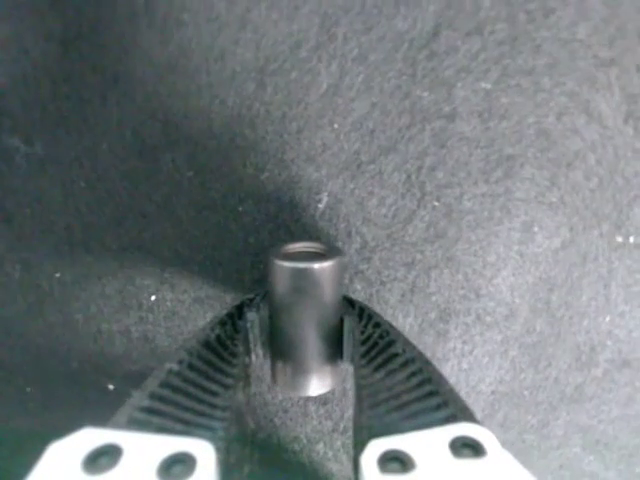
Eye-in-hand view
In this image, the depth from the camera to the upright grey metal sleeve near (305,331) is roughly 115 millimetres.
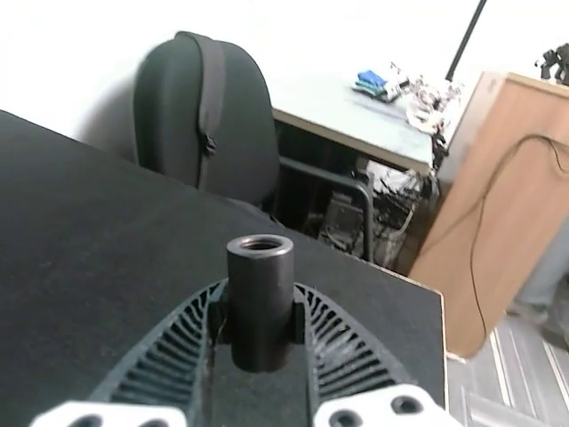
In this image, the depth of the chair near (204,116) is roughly 586 millimetres.
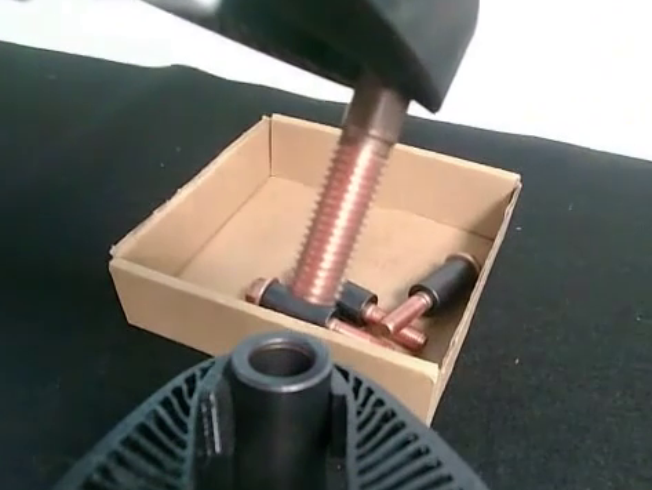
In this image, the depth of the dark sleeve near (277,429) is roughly 116 millimetres.
